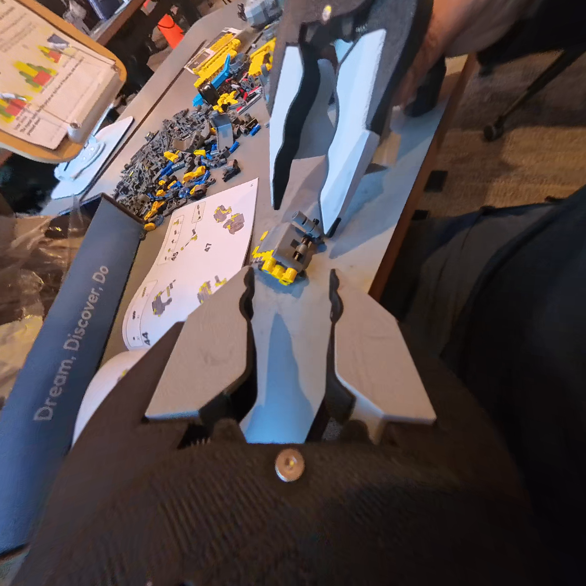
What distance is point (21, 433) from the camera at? about 7.3 in
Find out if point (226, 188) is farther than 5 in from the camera yes
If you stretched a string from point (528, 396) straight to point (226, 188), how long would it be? about 12.0 in
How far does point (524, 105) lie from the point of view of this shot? about 36.1 in
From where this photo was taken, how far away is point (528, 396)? about 4.3 in
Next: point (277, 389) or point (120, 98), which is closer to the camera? point (277, 389)
